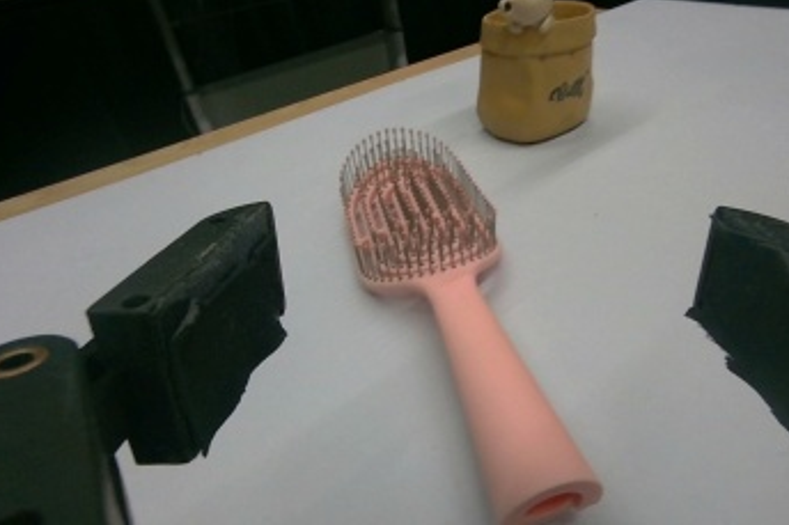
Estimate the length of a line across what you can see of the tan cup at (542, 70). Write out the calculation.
Physical span ≈ 7.4 cm
Opposite edges: (483, 68), (591, 73)
Span in pixels = √((591 - 483)² + (73 - 68)²) = 108 px
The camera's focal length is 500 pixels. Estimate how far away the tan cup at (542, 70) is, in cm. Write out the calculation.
Distance = focal length · physical span / span in pixels = 500 · 7.4 / 108 = 34.3 cm
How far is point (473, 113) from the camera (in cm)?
40.7
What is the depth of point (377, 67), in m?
1.92
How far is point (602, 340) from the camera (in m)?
0.20
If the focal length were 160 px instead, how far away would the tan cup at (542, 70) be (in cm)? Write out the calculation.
Distance = focal length · physical span / span in pixels = 160 · 7.4 / 108 = 11.0 cm
